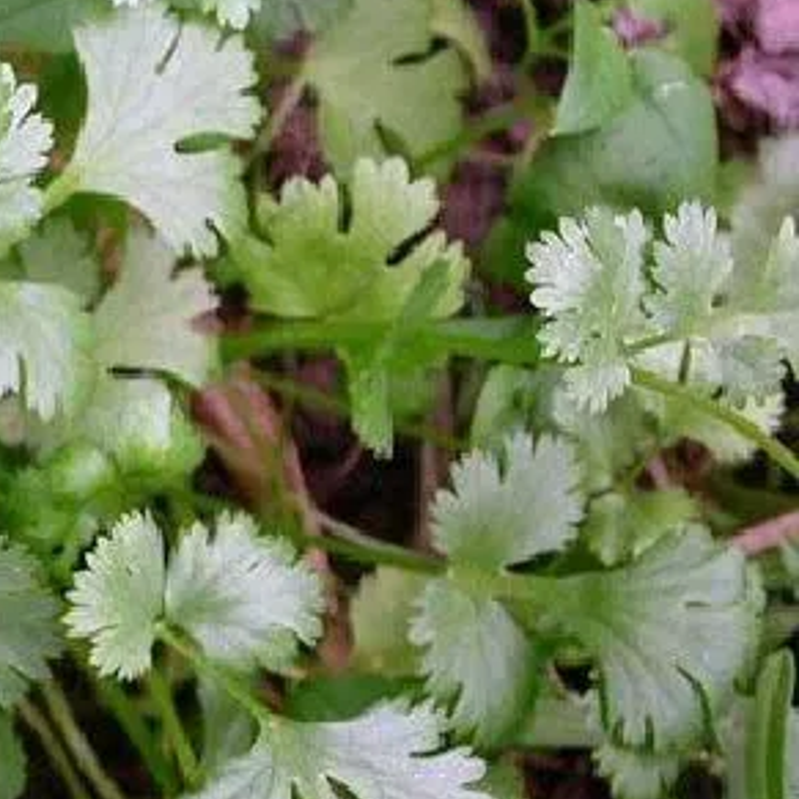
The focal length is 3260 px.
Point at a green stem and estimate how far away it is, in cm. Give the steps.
Pixel: (377, 333)
Edge pixels: (223, 339), (536, 339)
Apparent span = 536 - 223 = 313 px
Real span ≈ 3.9 cm
Distance = focal length × real span / apparent span = 3260 × 3.9 / 313 = 40.6 cm
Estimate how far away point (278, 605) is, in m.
0.380
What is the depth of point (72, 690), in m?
0.432
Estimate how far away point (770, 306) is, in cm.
39.1
